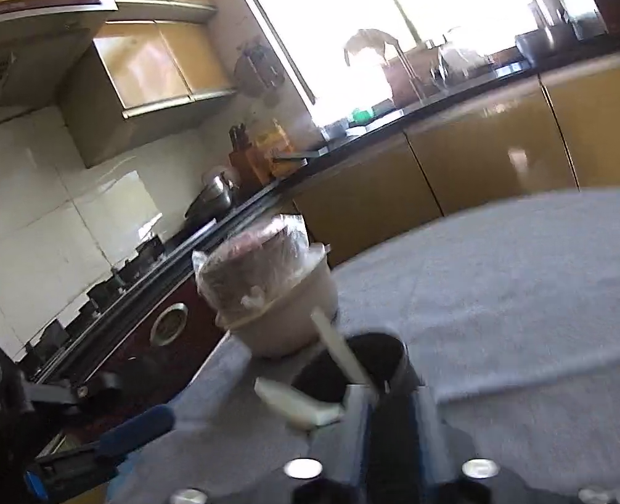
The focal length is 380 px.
What's the camera depth reading for the surface at (270, 145)?
1.71 meters
what depth is the surface at (429, 58) at
1.35 meters
So is the surface at (320, 363) further from the camera than 0.5 meters, would you say?
no
Check whether the distance from the camera to the surface at (535, 284) is below 0.75 meters.
yes
